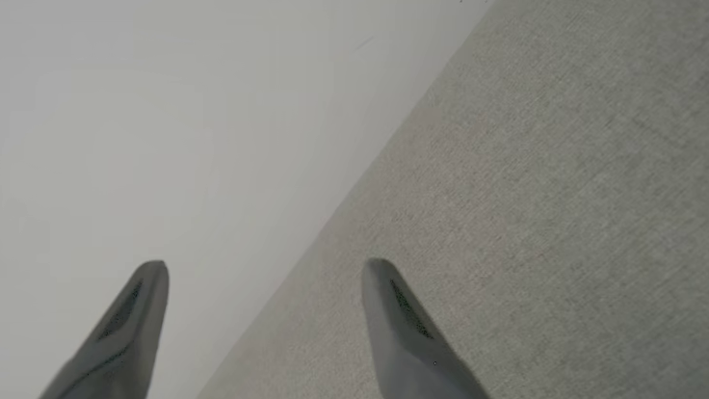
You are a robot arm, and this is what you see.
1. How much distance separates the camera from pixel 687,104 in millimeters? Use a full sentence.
Measured from the camera, pixel 687,104 is 204 mm away.
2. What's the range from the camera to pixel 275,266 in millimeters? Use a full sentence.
Looking through the camera, pixel 275,266 is about 665 mm away.
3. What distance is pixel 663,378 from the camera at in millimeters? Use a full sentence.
The depth of pixel 663,378 is 175 mm.
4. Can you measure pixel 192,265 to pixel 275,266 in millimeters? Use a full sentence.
Pixel 275,266 lies at a distance from pixel 192,265 of about 119 mm.
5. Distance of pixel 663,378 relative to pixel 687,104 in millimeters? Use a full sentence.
In the real scene, pixel 687,104 and pixel 663,378 are separated by 101 mm, point to point.
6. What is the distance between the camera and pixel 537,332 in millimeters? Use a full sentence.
The distance from the camera to pixel 537,332 comes out to 217 mm.
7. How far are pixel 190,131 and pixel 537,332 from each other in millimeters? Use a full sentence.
The distance of pixel 190,131 from pixel 537,332 is about 444 mm.
